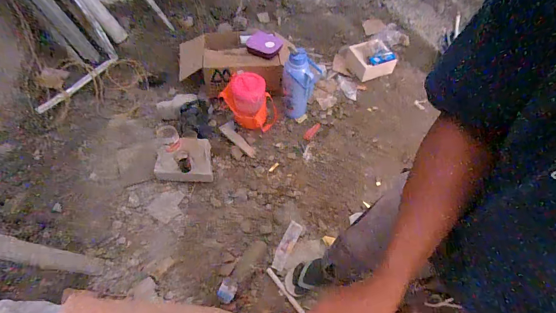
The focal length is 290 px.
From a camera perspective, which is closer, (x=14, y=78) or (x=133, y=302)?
(x=133, y=302)

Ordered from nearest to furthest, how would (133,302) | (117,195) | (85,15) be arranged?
1. (133,302)
2. (117,195)
3. (85,15)

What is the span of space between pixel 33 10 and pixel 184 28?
0.649m

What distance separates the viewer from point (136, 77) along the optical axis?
5.080 ft

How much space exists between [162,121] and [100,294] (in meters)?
0.774

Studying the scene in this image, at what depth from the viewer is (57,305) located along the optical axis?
979mm

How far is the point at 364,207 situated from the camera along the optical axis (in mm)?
1226

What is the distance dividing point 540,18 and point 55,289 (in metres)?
1.364

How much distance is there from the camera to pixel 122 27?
1482mm

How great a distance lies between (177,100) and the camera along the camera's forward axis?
147.8cm

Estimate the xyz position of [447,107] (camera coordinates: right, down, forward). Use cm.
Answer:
(19.5, -5.7, 33.8)

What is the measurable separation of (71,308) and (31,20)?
1.149 m

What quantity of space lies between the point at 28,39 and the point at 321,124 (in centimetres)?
131.0

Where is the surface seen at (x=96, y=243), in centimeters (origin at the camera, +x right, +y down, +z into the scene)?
(-68.0, 32.7, 109.9)

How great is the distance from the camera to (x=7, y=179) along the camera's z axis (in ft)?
3.643

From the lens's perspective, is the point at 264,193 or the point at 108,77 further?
the point at 108,77

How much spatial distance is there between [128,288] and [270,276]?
1.701 feet

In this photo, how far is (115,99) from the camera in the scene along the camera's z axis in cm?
146.1

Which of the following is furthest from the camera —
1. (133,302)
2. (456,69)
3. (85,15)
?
(85,15)

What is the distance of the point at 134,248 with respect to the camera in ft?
3.726

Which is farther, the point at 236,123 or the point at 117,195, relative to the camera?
the point at 236,123

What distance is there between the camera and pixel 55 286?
1.004 meters

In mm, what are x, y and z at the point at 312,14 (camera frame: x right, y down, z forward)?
(190, -791, 1633)
